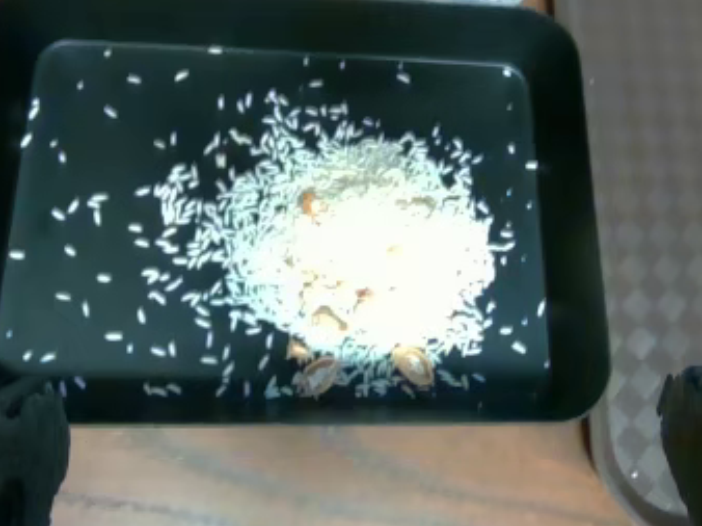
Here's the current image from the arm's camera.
* **fingertips to the black tray at (73, 34) along approach axis (cm):** 25.1
* **L/R offset to the black tray at (73, 34) (cm):** 13.8 left
